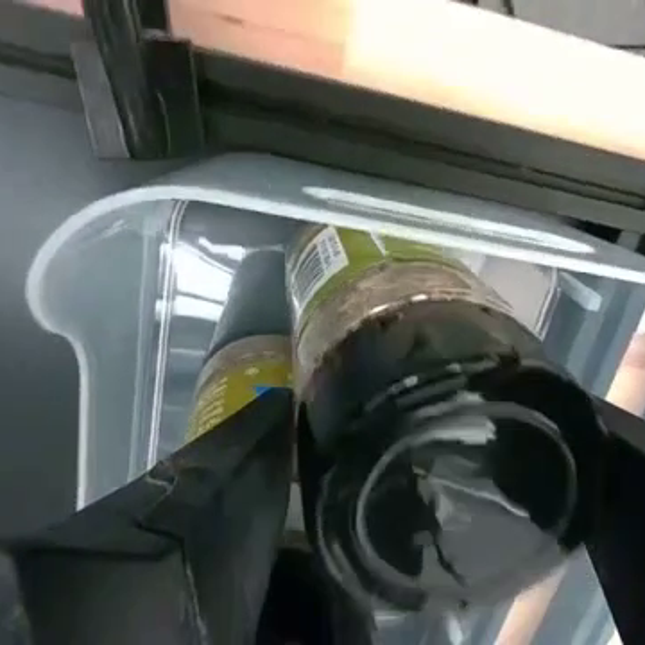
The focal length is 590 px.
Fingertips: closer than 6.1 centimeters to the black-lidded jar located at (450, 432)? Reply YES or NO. YES.
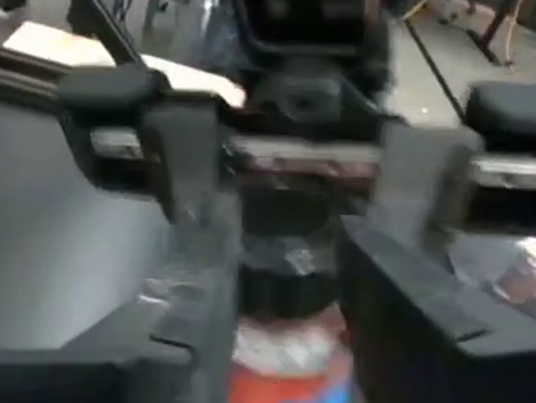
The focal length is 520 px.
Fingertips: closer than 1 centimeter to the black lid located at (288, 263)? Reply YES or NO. NO.
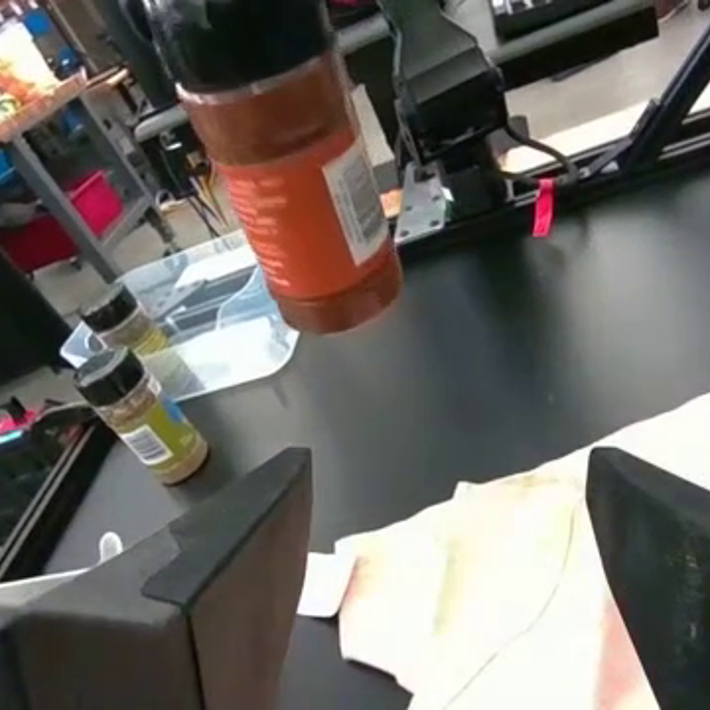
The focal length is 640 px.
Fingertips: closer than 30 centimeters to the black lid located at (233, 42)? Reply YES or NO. YES.
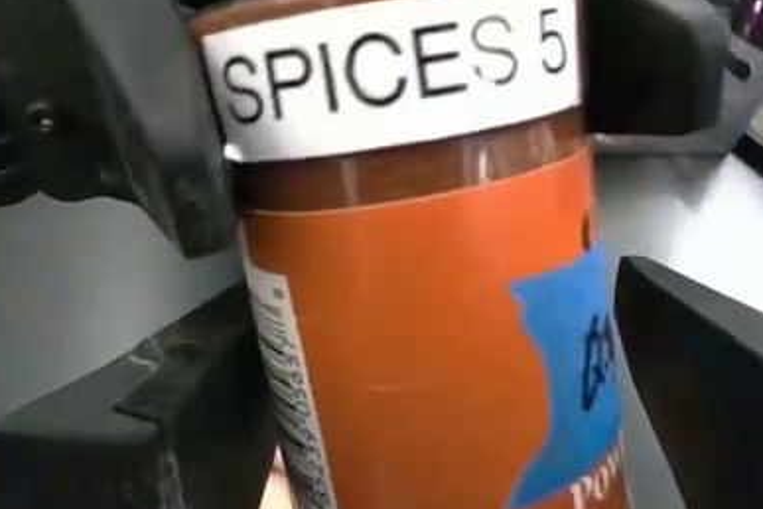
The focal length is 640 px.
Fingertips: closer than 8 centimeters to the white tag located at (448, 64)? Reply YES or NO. YES.
